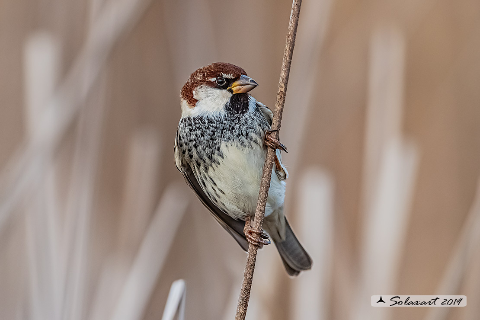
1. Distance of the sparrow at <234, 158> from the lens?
32.2 cm
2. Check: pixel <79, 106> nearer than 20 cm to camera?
no
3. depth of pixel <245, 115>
32.4 cm
